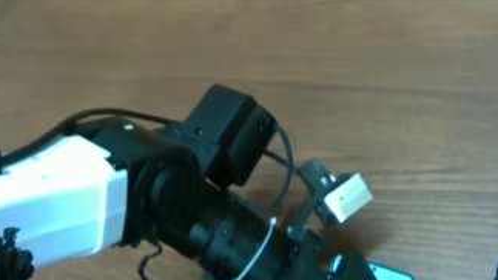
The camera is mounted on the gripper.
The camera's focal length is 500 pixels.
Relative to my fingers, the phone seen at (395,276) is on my right.
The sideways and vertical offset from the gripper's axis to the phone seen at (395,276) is 0.119 m right and 0.274 m down.
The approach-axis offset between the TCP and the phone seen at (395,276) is 0.256 m.
